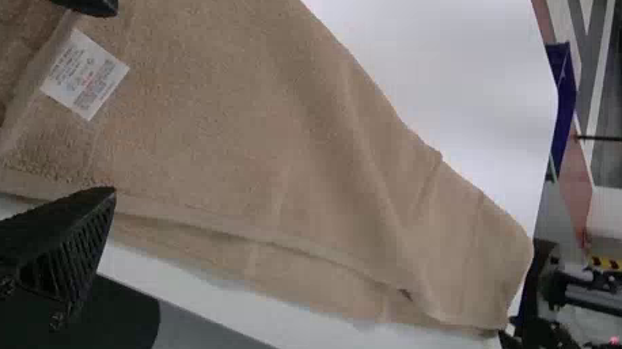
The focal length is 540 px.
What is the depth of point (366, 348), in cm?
46.4
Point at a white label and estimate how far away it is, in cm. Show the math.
Position in the image: (84, 74)
Opposite edges: (64, 105), (102, 47)
Size in pixels = sqrt((102 - 64)^2 + (105 - 47)^2) = 69 px
Actual size ≈ 3.1 cm
Depth = focal length * actual size / size in pixels = 540 * 3.1 / 69 = 24.3 cm
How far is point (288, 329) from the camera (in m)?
0.374
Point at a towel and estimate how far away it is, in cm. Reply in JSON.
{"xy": [269, 93], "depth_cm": 33.8}
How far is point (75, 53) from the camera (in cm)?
23.2
